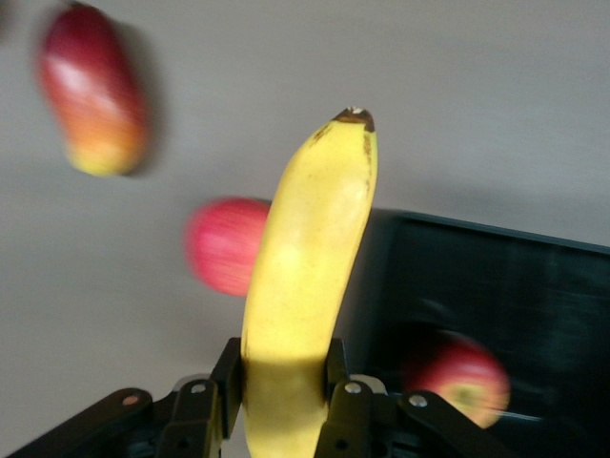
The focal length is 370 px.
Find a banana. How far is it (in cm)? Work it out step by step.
Location: (322, 200)
Opposite edges: (253, 271), (344, 291)
Span in pixels = sqrt((344 - 253)**2 + (291 - 271)**2) = 93 px
Real span ~ 3.4 cm
Distance = focal length * real span / span in pixels = 370 * 3.4 / 93 = 13.5 cm
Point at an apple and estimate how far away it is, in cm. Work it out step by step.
Location: (223, 233)
Opposite edges: (209, 286), (232, 198)
Span in pixels = sqrt((232 - 209)**2 + (286 - 198)**2) = 91 px
Real span ~ 6.8 cm
Distance = focal length * real span / span in pixels = 370 * 6.8 / 91 = 27.6 cm
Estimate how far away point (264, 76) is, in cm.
30.1
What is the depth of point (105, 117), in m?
0.26
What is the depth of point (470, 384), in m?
0.27
